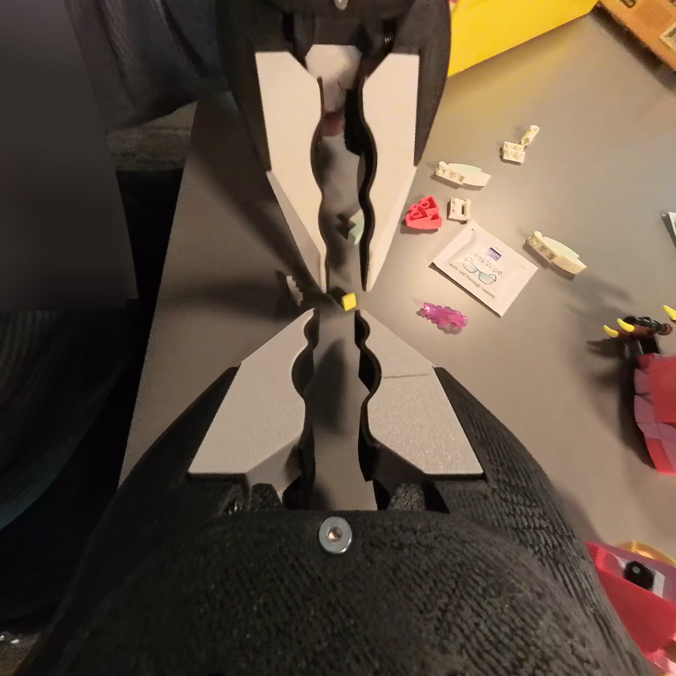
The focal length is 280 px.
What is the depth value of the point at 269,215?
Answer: Approximately 190 mm
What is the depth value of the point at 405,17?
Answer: Approximately 114 mm
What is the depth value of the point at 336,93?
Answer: Approximately 145 mm
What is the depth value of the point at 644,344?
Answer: Approximately 170 mm
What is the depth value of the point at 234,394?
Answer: Approximately 85 mm
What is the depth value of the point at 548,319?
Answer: Approximately 179 mm
